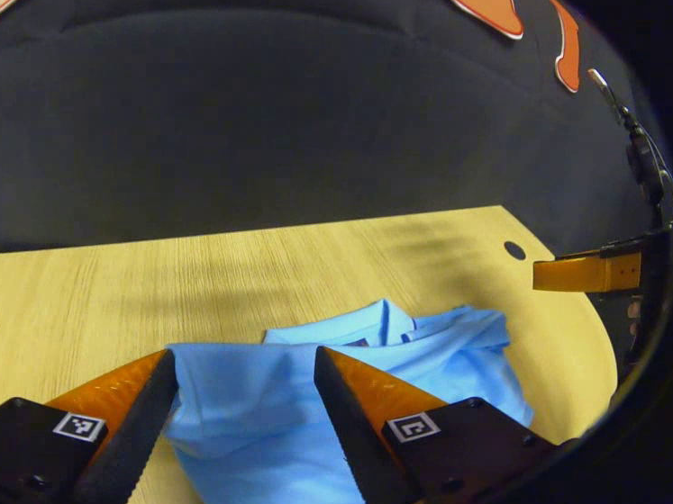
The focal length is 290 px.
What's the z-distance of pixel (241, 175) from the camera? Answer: 0.284 meters
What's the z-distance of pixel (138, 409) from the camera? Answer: 0.071 meters
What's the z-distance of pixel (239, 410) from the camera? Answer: 0.191 meters
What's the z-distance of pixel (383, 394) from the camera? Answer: 0.104 meters
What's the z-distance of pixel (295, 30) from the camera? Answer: 0.175 meters
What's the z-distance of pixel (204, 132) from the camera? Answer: 0.224 meters
